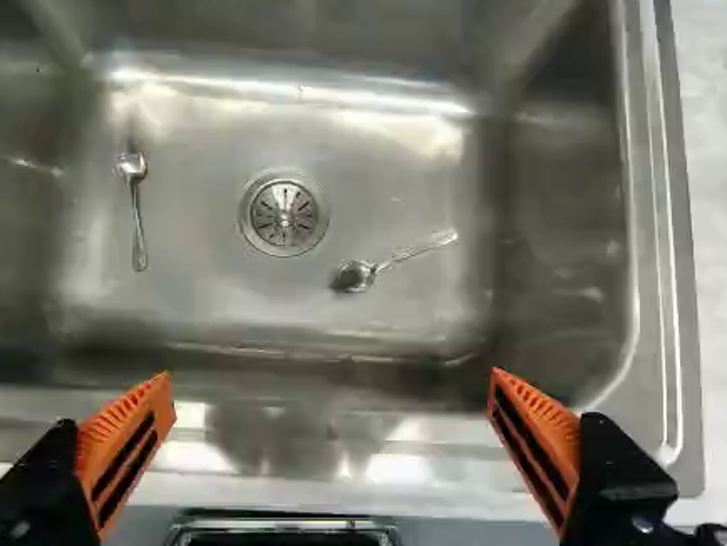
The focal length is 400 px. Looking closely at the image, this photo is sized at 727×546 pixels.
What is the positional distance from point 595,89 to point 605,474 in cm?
35.1

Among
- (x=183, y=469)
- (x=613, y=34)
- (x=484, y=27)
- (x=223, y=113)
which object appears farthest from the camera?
(x=223, y=113)

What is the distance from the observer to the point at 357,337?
47.9 centimetres

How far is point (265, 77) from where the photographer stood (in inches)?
19.60

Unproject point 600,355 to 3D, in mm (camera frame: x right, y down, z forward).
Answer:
(172, 61, 308)

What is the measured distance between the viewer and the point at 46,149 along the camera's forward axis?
0.402 meters

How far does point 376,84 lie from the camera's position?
1.685 ft

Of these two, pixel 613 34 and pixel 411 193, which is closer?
pixel 613 34

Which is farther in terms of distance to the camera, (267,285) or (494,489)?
(267,285)

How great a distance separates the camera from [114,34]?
1.421ft

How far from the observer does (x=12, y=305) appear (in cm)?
35.9

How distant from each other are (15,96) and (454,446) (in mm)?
487

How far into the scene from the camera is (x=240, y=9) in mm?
429

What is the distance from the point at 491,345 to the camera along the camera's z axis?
18.32 inches

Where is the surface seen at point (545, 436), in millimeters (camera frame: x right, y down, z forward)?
(60, 55, 137)

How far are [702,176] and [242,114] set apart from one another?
1.524 feet

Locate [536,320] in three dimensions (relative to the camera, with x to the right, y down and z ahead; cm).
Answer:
(16.2, 4.6, 39.6)

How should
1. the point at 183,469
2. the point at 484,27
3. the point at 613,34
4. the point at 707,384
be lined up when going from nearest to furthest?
1. the point at 183,469
2. the point at 707,384
3. the point at 613,34
4. the point at 484,27

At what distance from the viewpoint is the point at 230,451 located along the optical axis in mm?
244

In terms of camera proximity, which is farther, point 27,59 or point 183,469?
point 27,59

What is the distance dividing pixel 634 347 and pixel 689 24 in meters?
0.272

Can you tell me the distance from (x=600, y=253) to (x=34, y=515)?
372 millimetres

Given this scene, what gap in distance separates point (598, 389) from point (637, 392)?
0.026m
